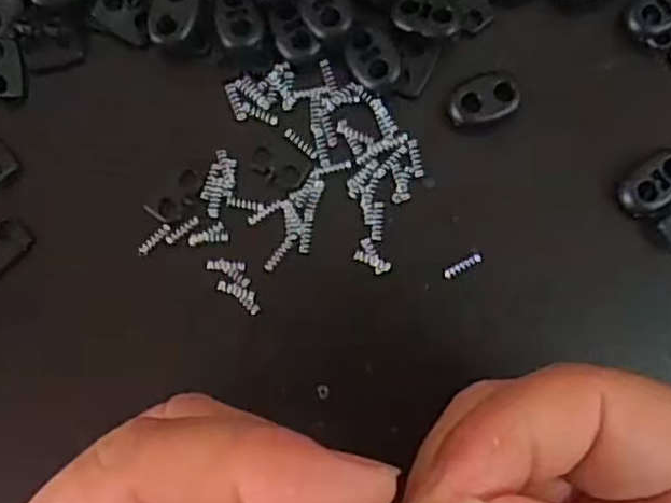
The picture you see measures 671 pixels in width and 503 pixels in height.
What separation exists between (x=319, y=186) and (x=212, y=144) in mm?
34

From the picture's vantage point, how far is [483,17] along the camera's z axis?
0.219 metres

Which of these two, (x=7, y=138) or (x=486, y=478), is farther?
(x=7, y=138)

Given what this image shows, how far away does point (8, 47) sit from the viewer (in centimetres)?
21.5

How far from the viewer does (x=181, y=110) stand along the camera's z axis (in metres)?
0.219

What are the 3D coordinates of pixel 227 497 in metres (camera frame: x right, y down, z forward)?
(-0.016, 0.037, 0.109)

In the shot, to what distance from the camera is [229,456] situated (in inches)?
4.33

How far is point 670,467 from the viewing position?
0.413 ft

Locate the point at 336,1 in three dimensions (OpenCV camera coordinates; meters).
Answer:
(0.000, -0.071, 0.209)

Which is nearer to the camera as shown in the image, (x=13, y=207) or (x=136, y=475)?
(x=136, y=475)

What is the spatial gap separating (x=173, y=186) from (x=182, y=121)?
21 millimetres

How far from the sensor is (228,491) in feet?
0.358

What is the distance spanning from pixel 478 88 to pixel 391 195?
40 mm

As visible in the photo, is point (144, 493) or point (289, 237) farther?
point (289, 237)

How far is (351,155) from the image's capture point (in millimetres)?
214

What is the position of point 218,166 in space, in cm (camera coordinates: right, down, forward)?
(-3.4, -2.5, 21.3)

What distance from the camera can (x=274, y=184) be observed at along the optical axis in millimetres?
213

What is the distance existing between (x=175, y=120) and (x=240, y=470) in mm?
135

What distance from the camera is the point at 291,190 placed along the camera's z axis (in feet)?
0.698

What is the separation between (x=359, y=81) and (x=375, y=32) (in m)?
0.014
